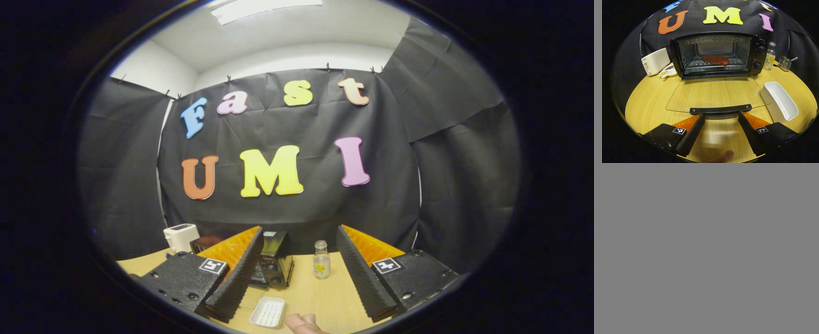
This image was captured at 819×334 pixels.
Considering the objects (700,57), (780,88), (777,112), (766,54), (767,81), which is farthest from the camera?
(700,57)

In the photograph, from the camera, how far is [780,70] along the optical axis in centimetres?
30.1

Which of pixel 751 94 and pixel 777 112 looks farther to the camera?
pixel 751 94

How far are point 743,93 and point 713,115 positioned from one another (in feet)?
0.411

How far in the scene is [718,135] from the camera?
0.116 m

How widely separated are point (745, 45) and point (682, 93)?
0.302m

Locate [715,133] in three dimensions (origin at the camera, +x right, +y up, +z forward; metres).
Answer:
(0.004, -0.130, 0.120)

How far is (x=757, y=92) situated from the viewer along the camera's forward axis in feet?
0.661

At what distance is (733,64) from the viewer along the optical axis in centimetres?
27.9

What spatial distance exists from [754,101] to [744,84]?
0.085 metres

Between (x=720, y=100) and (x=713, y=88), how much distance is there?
0.060 m

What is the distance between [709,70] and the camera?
0.284 metres

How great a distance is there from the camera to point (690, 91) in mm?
246

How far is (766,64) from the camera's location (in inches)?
11.50

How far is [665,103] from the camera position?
0.205 metres

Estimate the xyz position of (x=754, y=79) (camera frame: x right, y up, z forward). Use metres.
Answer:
(0.180, 0.010, 0.260)

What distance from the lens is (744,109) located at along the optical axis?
137 mm

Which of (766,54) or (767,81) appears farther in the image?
(767,81)

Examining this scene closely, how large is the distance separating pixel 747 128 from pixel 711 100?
139 mm

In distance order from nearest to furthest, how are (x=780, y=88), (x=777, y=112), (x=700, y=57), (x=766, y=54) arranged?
(x=777, y=112) < (x=780, y=88) < (x=766, y=54) < (x=700, y=57)

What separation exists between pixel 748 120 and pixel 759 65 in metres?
0.224

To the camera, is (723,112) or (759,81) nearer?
(723,112)

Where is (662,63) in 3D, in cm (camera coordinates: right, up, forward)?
(-35.9, 14.4, 43.1)
